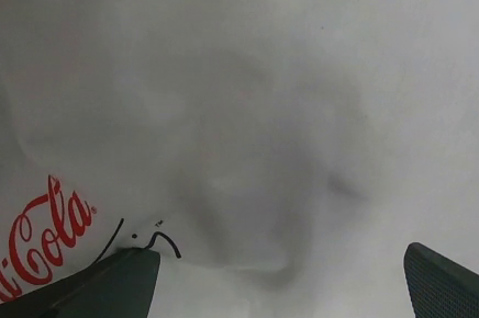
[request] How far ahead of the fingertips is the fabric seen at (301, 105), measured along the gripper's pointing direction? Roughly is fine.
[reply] 3 cm
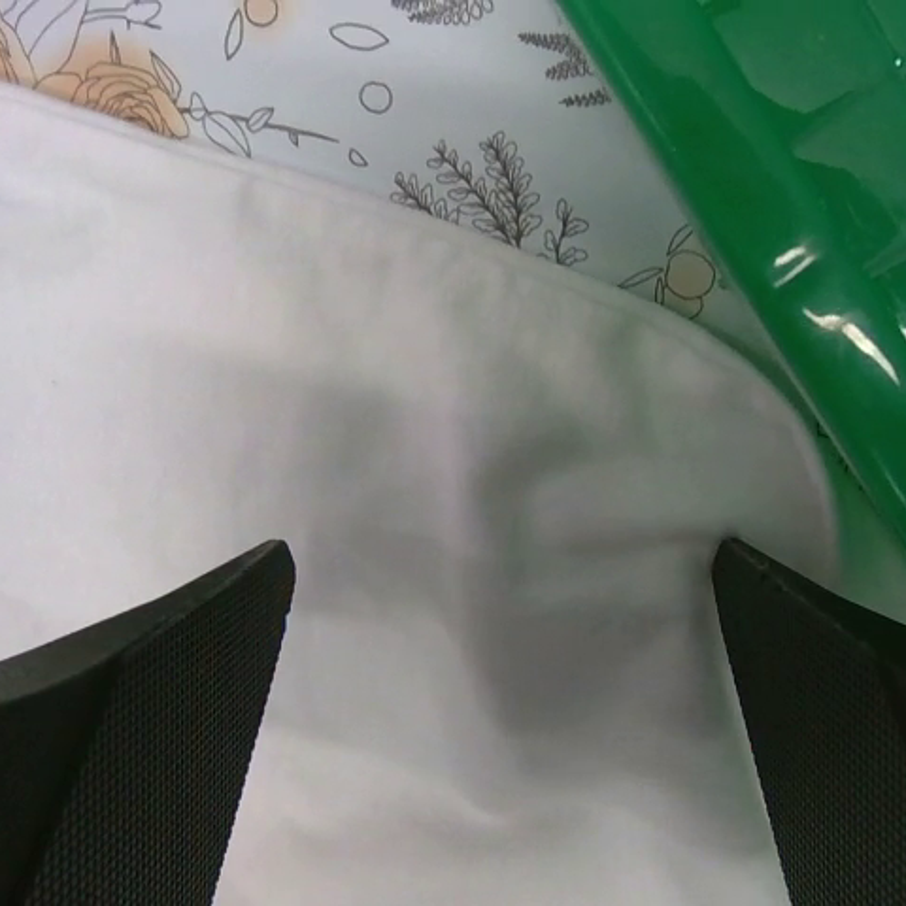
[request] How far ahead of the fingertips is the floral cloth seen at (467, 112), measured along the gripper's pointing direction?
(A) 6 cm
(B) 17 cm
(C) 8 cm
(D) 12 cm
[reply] A
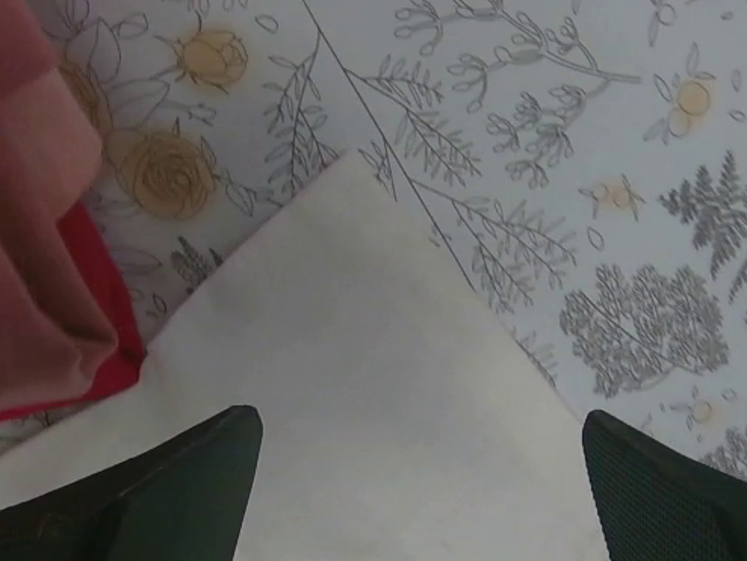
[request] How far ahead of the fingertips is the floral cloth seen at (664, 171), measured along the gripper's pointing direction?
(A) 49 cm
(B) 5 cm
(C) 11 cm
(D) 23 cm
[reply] C
